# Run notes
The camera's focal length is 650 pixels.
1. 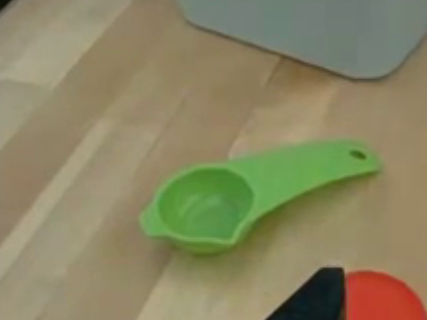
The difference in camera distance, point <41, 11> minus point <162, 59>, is 7.1 centimeters.
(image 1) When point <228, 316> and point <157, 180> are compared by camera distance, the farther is point <157, 180>.
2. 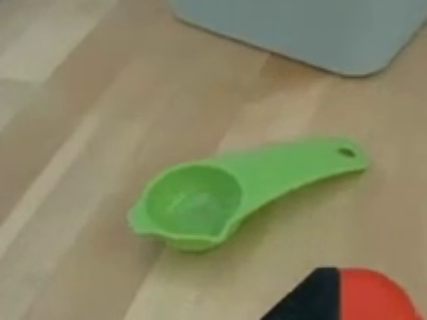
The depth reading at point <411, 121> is 38.6 centimeters.
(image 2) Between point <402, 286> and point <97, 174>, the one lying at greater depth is point <97, 174>.
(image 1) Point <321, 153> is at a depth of 36.4 centimeters.
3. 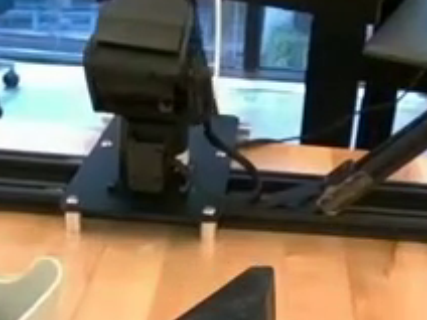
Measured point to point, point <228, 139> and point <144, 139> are 13.2 centimeters apart.
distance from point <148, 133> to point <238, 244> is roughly 11.2 centimeters
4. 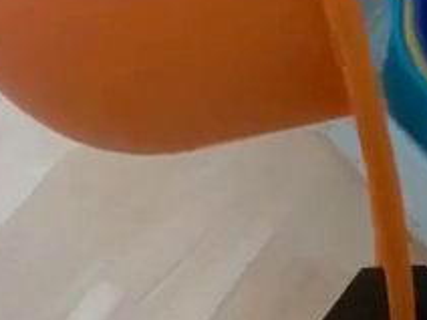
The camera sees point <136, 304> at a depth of 27.1 centimeters.
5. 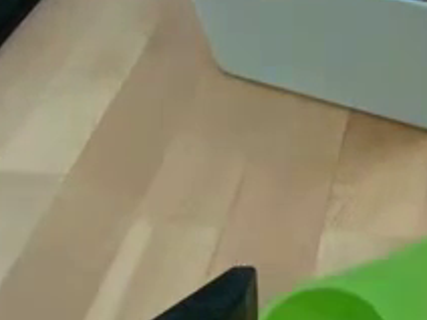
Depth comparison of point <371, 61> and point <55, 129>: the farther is point <55, 129>.
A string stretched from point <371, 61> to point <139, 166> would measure 13.3 centimeters.
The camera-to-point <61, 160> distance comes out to 37.2 centimeters.
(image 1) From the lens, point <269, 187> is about 34.2 centimeters away.
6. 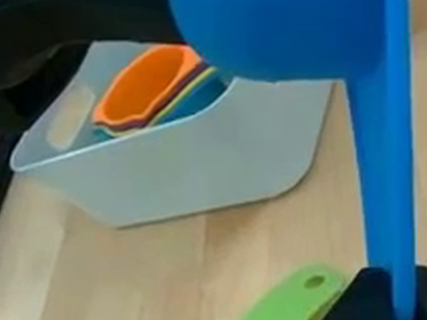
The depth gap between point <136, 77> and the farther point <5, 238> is 11.8 centimeters.
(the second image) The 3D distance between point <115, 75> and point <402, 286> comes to 25.1 centimeters.
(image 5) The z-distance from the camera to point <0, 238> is 33.9 centimeters.
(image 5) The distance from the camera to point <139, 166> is 35.7 centimeters.
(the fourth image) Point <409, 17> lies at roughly 23.7 centimeters from the camera.
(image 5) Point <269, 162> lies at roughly 34.2 centimeters from the camera.
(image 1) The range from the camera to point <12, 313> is 34.0 centimeters.
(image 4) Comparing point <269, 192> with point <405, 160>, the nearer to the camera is point <405, 160>.
